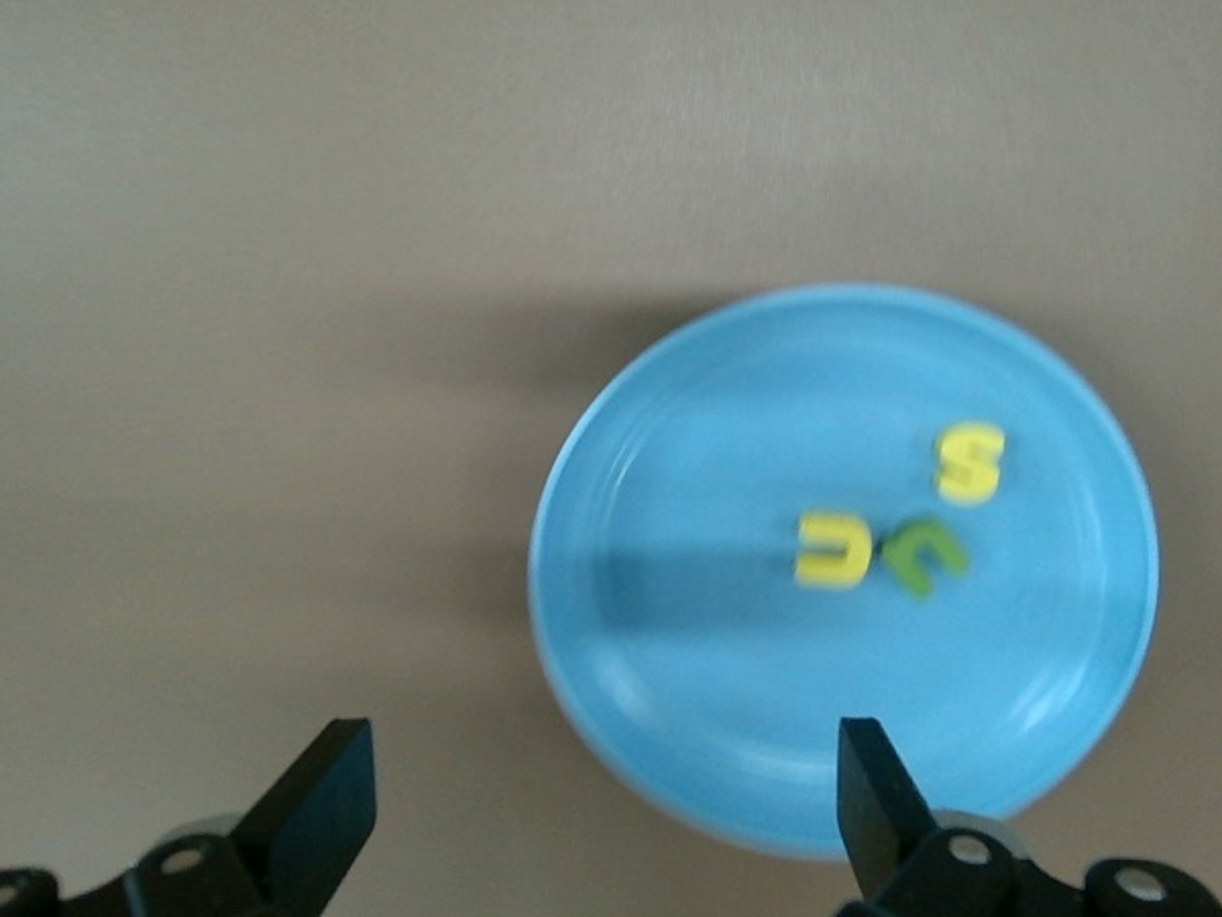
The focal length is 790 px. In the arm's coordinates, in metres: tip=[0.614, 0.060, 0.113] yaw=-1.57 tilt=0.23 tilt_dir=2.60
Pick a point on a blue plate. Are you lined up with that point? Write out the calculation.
Blue plate: pixel (707, 630)
Going straight down, the gripper lands at: (664, 529)
Offset right in the image ≈ 0.015 m
Offset up in the image ≈ -0.038 m
Image right, in the arm's axes = (cos(yaw), sin(yaw)) = (cos(-1.57), sin(-1.57)) = (0.001, -1.000)
Image up, in the arm's axes = (-sin(yaw), cos(yaw)) = (1.000, 0.001)
Move = offset right × image right + offset up × image up = 0.015 × (0.001, -1.000) + (-0.038) × (1.000, 0.001) = (-0.038, -0.015) m
Goal = tip + move = (0.614, 0.060) + (-0.038, -0.015) = (0.576, 0.045) m
Length of the move = √((-0.038)² + (-0.015)²) = 0.041 m
Lined up (within 0.02 m)? 0.041 ≥ 0.02, so no
